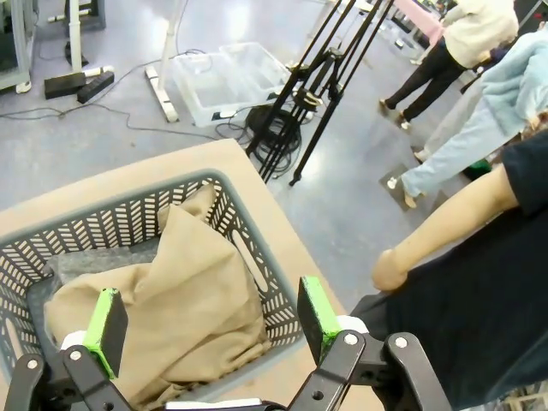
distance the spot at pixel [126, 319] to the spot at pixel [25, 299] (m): 0.3
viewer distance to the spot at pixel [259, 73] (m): 2.0
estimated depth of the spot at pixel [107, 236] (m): 0.3
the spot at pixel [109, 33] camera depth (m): 1.9
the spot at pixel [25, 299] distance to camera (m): 0.3
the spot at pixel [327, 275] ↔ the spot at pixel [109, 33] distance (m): 2.3
